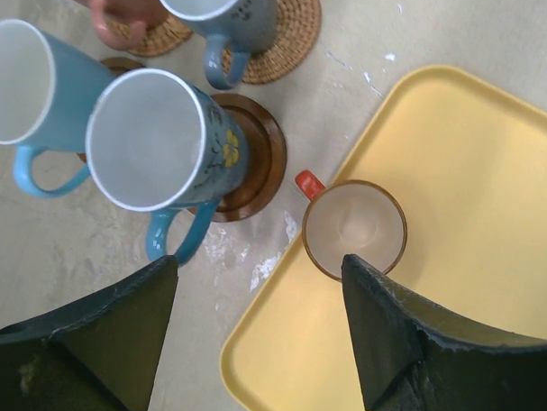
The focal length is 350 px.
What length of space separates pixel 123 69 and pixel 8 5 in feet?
0.619

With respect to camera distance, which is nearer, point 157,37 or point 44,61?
point 44,61

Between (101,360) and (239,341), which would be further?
(239,341)

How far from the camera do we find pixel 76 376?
0.074 m

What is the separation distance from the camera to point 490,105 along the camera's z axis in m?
0.241

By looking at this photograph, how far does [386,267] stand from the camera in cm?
21.3

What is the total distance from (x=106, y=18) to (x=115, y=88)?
9.1 cm

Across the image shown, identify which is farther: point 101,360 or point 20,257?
point 20,257

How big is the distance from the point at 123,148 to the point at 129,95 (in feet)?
0.119

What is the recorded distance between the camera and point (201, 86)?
1.033ft

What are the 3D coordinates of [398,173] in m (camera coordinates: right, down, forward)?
(0.094, -0.024, 0.261)

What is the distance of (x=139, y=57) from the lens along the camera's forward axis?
336mm

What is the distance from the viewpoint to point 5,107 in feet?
0.857

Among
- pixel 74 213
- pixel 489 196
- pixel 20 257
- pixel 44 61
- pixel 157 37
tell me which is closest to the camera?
pixel 489 196

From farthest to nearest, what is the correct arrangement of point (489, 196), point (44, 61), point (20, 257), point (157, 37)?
point (20, 257), point (157, 37), point (44, 61), point (489, 196)

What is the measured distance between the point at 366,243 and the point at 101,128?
18.3cm

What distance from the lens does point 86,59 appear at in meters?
0.259

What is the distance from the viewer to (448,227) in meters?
0.251

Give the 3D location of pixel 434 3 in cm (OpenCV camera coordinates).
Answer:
(11.9, -15.0, 25.5)

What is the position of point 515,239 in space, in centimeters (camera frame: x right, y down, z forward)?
(16.8, 2.3, 23.7)

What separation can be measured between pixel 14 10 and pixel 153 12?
0.207 meters

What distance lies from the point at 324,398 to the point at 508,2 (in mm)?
324

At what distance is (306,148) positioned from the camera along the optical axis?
0.286 m
